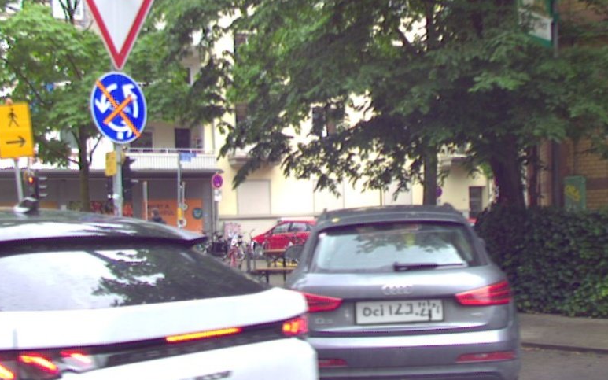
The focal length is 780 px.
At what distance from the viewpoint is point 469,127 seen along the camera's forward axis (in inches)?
404

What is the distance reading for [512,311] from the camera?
5236 millimetres

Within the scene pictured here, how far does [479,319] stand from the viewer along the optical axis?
5.24 metres

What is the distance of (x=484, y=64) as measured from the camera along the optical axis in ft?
28.1

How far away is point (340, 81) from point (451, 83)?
120 cm

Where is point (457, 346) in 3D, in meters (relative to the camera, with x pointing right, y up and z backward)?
(1.00, -0.99, -5.06)

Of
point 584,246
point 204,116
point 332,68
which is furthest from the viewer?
point 204,116

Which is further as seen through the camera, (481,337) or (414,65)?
(414,65)

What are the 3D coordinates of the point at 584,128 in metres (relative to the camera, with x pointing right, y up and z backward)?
(3.16, 0.67, -8.92)

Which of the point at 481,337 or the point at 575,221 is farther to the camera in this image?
the point at 575,221

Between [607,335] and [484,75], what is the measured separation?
3120 millimetres

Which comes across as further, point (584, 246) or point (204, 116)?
point (204, 116)

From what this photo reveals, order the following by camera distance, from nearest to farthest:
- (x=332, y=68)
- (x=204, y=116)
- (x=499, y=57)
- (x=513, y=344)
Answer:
(x=513, y=344) → (x=499, y=57) → (x=332, y=68) → (x=204, y=116)

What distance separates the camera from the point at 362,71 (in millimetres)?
8668

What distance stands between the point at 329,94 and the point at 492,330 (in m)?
4.39

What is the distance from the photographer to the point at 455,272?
531 centimetres

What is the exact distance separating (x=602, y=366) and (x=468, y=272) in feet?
9.76

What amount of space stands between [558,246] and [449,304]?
528cm

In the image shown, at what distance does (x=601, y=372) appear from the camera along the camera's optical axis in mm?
7018

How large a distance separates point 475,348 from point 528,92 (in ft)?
16.4

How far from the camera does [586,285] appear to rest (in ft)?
32.3

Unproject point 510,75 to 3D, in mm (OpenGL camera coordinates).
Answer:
(2153, 1144, -8231)

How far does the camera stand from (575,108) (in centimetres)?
873
